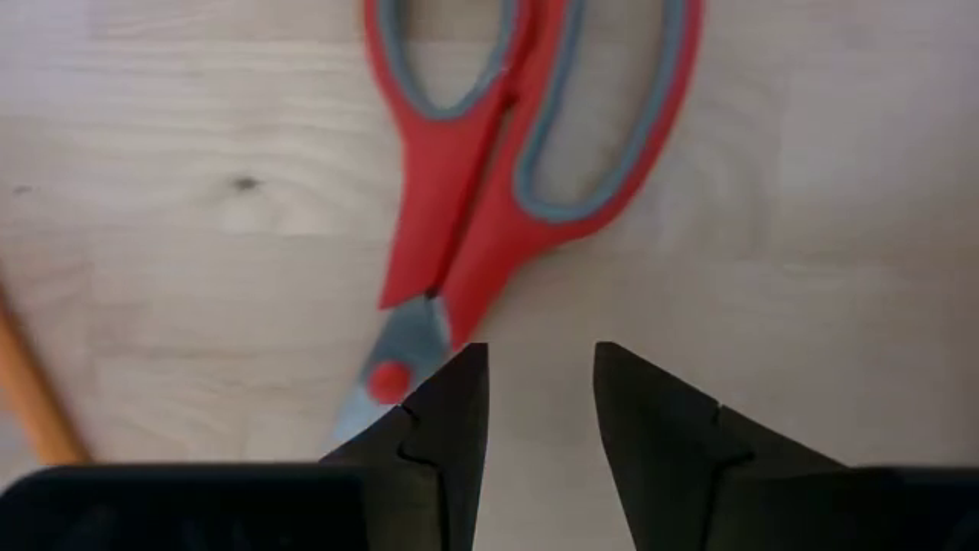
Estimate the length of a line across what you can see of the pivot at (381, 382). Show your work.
Physical size ≈ 1.1 cm
Opposite edges: (367, 382), (409, 382)
Size in pixels = 409 - 367 = 42 px
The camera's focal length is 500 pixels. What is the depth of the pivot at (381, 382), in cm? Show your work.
Distance = focal length · physical size / size in pixels = 500 · 1.1 / 42 = 13.1 cm
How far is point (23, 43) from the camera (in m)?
0.130
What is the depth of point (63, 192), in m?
0.133
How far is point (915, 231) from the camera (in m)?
0.110
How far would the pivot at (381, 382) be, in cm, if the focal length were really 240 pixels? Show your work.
Distance = focal length · physical size / size in pixels = 240 · 1.1 / 42 = 6.3 cm
